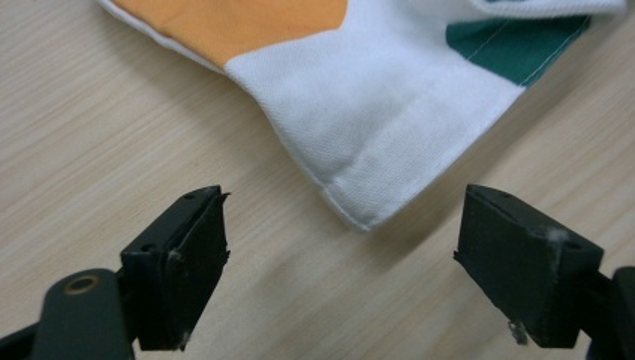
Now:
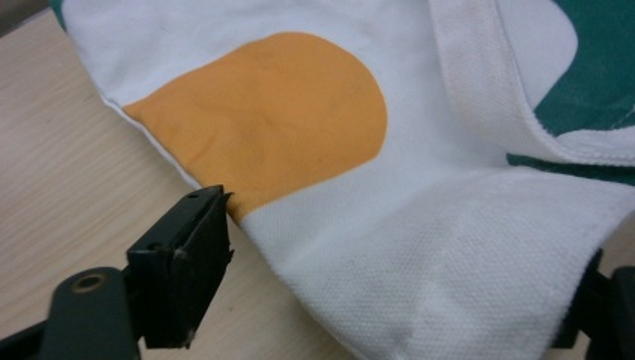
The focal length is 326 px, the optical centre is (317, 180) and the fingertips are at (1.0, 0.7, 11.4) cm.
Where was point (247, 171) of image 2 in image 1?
[224, 30]
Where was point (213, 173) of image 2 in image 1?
[193, 29]
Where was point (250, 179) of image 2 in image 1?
[228, 35]
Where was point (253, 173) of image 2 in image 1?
[230, 31]
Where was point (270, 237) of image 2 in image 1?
[252, 75]
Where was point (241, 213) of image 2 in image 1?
[226, 58]
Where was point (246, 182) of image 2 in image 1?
[224, 36]
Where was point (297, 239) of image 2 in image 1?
[276, 78]
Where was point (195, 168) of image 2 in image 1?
[172, 26]
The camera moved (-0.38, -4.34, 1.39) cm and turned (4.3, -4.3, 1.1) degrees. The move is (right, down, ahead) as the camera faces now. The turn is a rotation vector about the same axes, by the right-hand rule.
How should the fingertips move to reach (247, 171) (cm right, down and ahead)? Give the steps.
Match in image 1: (224, 30)
Lens distortion: small
With the camera's turn undone = (224, 30) rotated by (-4.3, 4.3, -1.1) degrees = (250, 63)
Parallax in y = 63 − 171 = -108 px
Pixels from centre = 63 − 180 = -117 px
Depth = (focal length × move down − pixels from centre × move ahead) ÷ parallax = (326 × (-4.34) − (-117) × 1.39) ÷ (-108) = (-1414.84 − (-162.63)) ÷ (-108) = -1252.21 ÷ (-108) = 11.6 cm
Right of the camera = (x − centre x) × depth ÷ focal length = (247 − 317) × 11.6 ÷ 326 = -2.5 cm
Down from the camera = (y − centre y) × depth ÷ focal length = (171 − 180) × 11.6 ÷ 326 = -0.3 cm
From the fingertips = (right, down, depth) − fingertips = (-2.5, -0.3, 11.6) − (1.0, 0.7, 11.4) = (-3.5, -1.0, 0.2) cm
Between the fingers? maybe
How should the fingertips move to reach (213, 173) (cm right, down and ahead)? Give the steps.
Match in image 1: (193, 29)
Lens distortion: small
With the camera's turn undone = (193, 29) rotated by (-4.3, 4.3, -1.1) degrees = (221, 63)
Parallax in y = 63 − 173 = -110 px
Pixels from centre = 63 − 180 = -117 px
Depth = (focal length × move down − pixels from centre × move ahead) ÷ parallax = (326 × (-4.34) − (-117) × 1.39) ÷ (-110) = (-1414.84 − (-162.63)) ÷ (-110) = -1252.21 ÷ (-110) = 11.4 cm
Right of the camera = (x − centre x) × depth ÷ focal length = (213 − 317) × 11.4 ÷ 326 = -3.6 cm
Down from the camera = (y − centre y) × depth ÷ focal length = (173 − 180) × 11.4 ÷ 326 = -0.2 cm
From the fingertips = (right, down, depth) − fingertips = (-3.6, -0.2, 11.4) − (1.0, 0.7, 11.4) = (-4.6, -0.9, 0.0) cm
Between the fingers? maybe
